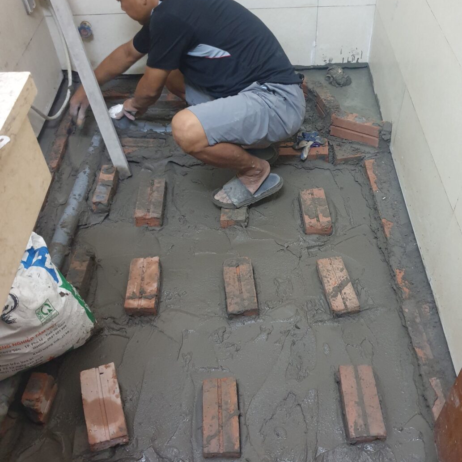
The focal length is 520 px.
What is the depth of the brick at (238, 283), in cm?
174.5
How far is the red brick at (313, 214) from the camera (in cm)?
188.1
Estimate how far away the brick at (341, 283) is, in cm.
173.5
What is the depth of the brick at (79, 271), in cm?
165.8
